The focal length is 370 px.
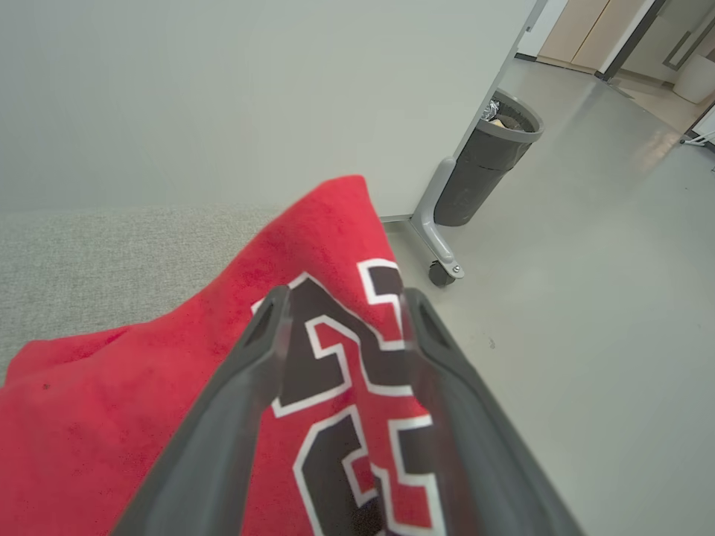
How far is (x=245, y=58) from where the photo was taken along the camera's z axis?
47.4cm

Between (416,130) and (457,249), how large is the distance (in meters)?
0.428

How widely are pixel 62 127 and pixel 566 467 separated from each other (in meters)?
0.971

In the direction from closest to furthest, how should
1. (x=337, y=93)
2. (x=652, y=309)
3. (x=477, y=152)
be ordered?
(x=337, y=93)
(x=477, y=152)
(x=652, y=309)

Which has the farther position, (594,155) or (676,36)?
(676,36)

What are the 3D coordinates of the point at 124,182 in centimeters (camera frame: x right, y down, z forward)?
(-34.9, -12.8, 52.2)

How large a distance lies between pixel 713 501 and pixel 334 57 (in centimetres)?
109.1

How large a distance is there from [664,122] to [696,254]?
6.504ft

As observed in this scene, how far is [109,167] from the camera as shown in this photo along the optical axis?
0.494 meters

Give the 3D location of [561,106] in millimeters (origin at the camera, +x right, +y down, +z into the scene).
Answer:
(1257, -995, 2311)

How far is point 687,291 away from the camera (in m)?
1.237

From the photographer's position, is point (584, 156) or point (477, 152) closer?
point (477, 152)

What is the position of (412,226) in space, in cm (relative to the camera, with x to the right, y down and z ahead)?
(13.8, -10.4, 93.1)

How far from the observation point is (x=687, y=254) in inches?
56.08

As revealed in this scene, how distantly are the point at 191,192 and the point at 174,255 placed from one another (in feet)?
1.214

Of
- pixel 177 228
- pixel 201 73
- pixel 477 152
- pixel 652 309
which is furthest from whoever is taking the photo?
pixel 652 309

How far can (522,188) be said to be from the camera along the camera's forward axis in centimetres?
140.3

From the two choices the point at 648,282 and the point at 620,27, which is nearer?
the point at 648,282

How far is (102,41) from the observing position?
39.0 centimetres

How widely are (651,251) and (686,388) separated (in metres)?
0.610

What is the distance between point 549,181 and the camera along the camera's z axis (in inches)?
59.45

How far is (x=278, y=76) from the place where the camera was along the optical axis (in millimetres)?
511

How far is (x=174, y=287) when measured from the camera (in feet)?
0.783
